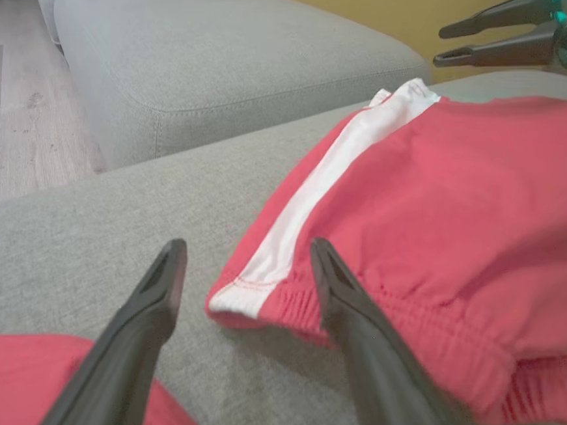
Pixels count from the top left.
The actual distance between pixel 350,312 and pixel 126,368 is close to 5.2 cm.
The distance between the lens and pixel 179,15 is 57.5 cm.
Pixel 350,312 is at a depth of 7.9 cm.
